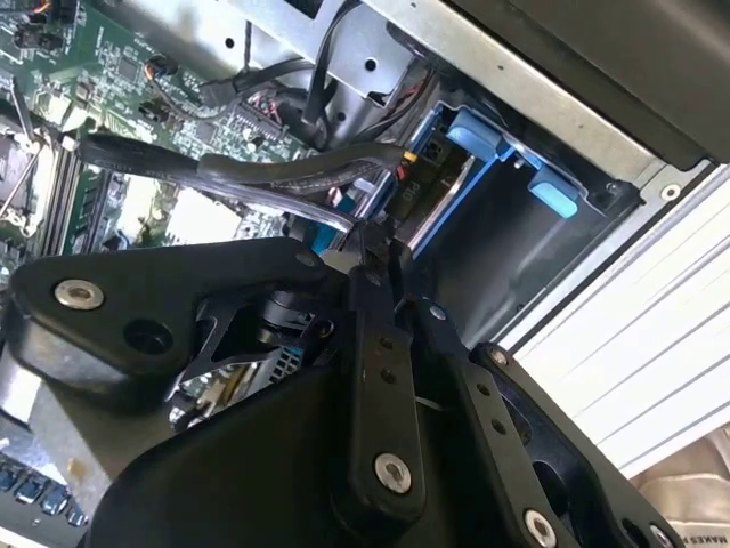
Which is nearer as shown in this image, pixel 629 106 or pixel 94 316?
pixel 94 316

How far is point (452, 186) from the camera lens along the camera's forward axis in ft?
0.519

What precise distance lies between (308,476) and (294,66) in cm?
24.8

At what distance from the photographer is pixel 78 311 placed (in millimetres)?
66

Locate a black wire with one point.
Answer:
(275,171)

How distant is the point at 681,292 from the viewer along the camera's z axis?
323 mm

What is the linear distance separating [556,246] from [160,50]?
0.264 meters

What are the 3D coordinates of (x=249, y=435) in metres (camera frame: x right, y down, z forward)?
(-0.017, 0.024, 0.067)

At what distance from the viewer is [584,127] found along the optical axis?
12.4 centimetres

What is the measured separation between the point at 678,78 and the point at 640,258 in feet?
0.769

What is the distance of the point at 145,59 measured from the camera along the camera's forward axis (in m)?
0.280

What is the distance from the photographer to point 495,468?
7.1cm

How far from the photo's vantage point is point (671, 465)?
598mm

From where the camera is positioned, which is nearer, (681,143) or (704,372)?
(681,143)

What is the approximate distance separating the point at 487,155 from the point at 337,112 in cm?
17.0

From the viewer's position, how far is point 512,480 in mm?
70

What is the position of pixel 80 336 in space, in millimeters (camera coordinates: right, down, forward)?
(-40, 9, 63)

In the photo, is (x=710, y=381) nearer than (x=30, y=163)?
No
